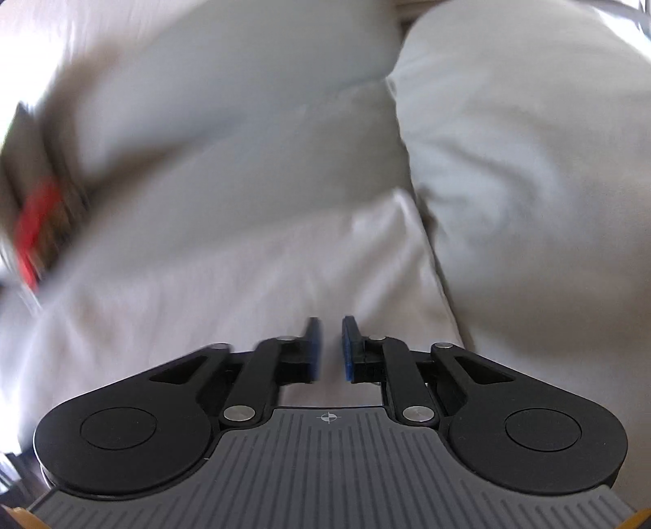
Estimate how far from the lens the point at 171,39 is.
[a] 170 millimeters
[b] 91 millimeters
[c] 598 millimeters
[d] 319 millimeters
d
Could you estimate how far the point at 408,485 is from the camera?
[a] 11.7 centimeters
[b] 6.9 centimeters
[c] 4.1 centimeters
c
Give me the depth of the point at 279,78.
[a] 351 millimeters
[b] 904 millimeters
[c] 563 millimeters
a
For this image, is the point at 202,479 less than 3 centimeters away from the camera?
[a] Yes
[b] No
b
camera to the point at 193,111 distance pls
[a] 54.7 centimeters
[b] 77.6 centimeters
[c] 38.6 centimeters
c
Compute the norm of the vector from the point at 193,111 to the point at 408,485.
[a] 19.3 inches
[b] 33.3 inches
a
